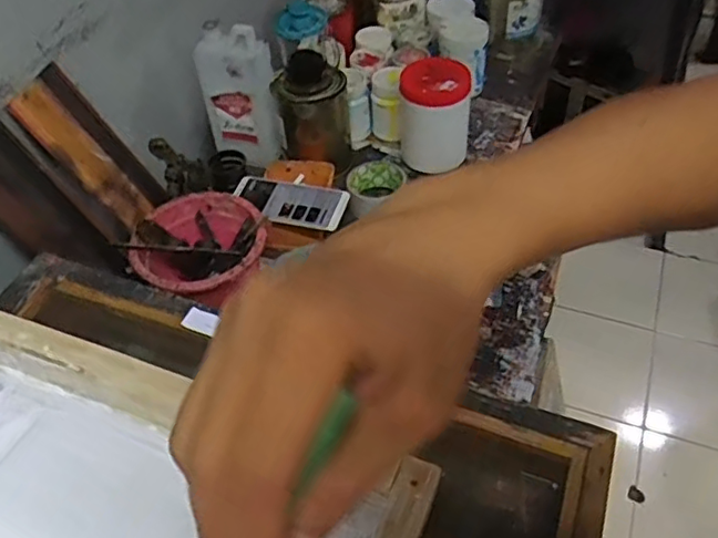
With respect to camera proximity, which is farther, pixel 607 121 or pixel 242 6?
pixel 242 6

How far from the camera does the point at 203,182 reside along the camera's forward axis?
2.840 ft

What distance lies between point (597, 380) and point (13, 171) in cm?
149.6

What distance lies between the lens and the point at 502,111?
3.661 feet

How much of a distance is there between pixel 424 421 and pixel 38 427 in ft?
1.580

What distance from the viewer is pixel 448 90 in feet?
3.035

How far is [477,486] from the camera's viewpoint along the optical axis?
2.120 feet

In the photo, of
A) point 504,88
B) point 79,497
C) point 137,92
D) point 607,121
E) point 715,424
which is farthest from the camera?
point 715,424

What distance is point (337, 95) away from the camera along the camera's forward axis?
0.961 meters

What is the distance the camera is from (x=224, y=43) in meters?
0.910

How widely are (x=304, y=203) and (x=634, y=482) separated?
1085 mm

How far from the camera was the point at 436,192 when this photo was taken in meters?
0.248

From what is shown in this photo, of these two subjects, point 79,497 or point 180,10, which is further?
point 180,10

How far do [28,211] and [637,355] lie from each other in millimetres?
1524

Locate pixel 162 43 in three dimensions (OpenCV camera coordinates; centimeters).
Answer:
(-28.9, -33.2, 97.4)

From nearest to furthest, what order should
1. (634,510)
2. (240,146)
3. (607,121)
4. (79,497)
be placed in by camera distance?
(607,121) → (79,497) → (240,146) → (634,510)

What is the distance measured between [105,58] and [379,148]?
1.415ft

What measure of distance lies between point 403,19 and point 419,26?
3.1 centimetres

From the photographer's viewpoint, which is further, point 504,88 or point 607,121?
point 504,88

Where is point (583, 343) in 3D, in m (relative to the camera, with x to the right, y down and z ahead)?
(0.603, 0.201, 1.780)

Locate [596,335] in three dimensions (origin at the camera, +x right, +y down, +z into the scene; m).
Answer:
(0.638, 0.180, 1.777)

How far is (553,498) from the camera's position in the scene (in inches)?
24.62

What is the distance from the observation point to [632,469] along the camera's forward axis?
1513mm
